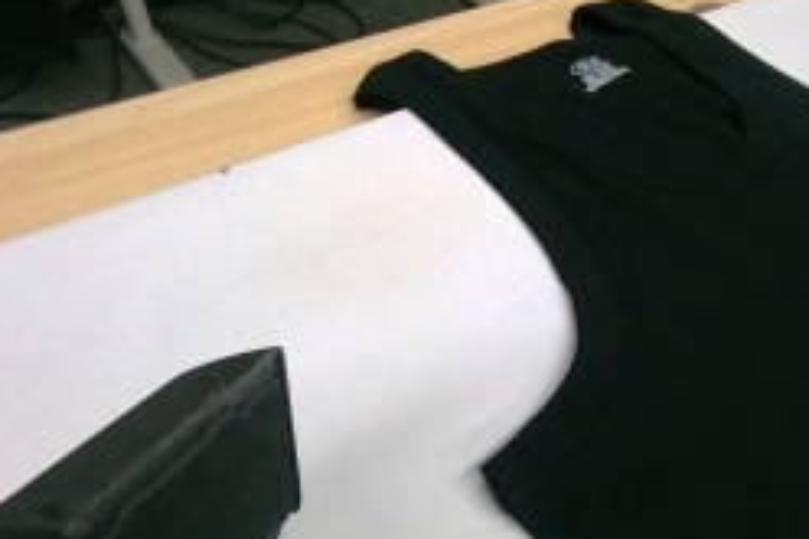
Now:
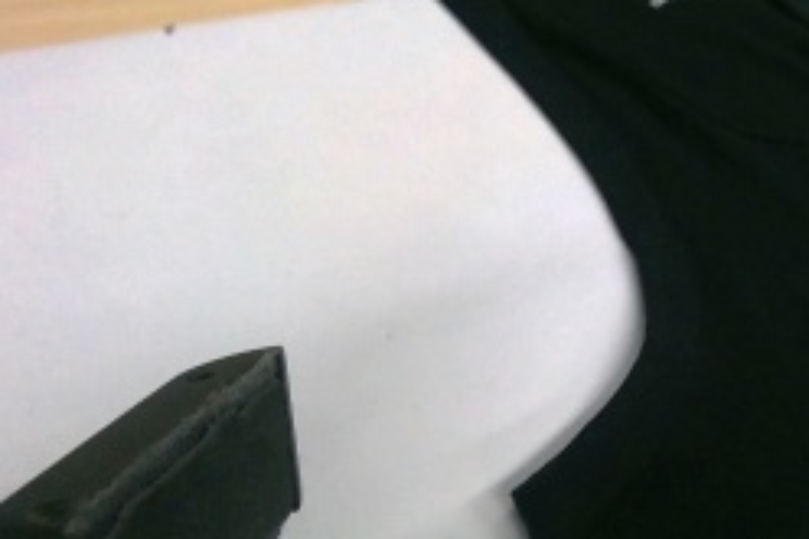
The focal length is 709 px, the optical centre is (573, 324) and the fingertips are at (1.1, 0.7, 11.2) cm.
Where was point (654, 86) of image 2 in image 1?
[586, 160]
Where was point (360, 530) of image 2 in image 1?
[357, 524]
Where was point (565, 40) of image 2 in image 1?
[516, 133]
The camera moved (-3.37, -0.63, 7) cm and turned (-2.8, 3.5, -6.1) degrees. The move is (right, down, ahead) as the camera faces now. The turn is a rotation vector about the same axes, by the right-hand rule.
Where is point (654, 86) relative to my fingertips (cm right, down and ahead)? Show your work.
Same point in image 1: (586, 160)
Lens distortion: small
With the camera's turn undone = (586, 160) rotated by (2.8, -3.5, 6.1) degrees = (562, 123)
Shift in x = 562 − 654 = -92 px
Pixels from centre = 562 − 573 = -11 px
Depth = (focal length × move right − pixels from centre × move ahead) ÷ shift = (709 × (-3.37) − (-11) × 7) ÷ (-92) = (-2389.33 − (-77)) ÷ (-92) = -2312.33 ÷ (-92) = 25.1 cm
Right of the camera = (x − centre x) × depth ÷ focal length = (654 − 573) × 25.1 ÷ 709 = 2.9 cm
Down from the camera = (y − centre y) × depth ÷ focal length = (86 − 324) × 25.1 ÷ 709 = -8.4 cm
From the fingertips = (right, down, depth) − fingertips = (2.9, -8.4, 25.1) − (1.1, 0.7, 11.2) = (1.8, -9.1, 13.9) cm
Between the fingers? no
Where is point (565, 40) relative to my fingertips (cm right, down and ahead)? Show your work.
Same point in image 1: (516, 133)
Lens distortion: small
With the camera's turn undone = (516, 133) rotated by (2.8, -3.5, 6.1) degrees = (494, 87)
Shift in x = 494 − 565 = -71 px
Pixels from centre = 494 − 573 = -79 px
Depth = (focal length × move right − pixels from centre × move ahead) ÷ shift = (709 × (-3.37) − (-79) × 7) ÷ (-71) = (-2389.33 − (-553)) ÷ (-71) = -1836.33 ÷ (-71) = 25.9 cm
Right of the camera = (x − centre x) × depth ÷ focal length = (565 − 573) × 25.9 ÷ 709 = -0.3 cm
Down from the camera = (y − centre y) × depth ÷ focal length = (40 − 324) × 25.9 ÷ 709 = -10.4 cm
From the fingertips = (right, down, depth) − fingertips = (-0.3, -10.4, 25.9) − (1.1, 0.7, 11.2) = (-1.4, -11.1, 14.7) cm
Between the fingers? no
